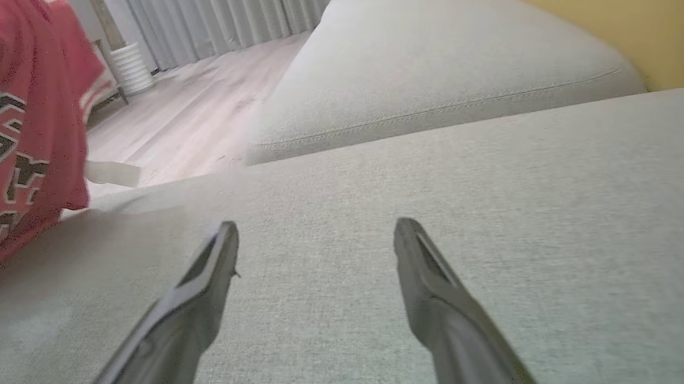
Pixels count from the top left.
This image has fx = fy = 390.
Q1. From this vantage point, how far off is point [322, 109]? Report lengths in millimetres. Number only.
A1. 571

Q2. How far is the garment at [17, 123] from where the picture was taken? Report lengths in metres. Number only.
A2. 0.277

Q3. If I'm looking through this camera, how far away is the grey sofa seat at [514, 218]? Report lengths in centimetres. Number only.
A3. 22.8

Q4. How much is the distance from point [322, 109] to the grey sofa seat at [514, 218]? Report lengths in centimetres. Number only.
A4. 38.9

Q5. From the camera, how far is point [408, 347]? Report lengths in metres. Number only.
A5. 0.172

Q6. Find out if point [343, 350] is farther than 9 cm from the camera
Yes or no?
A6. Yes

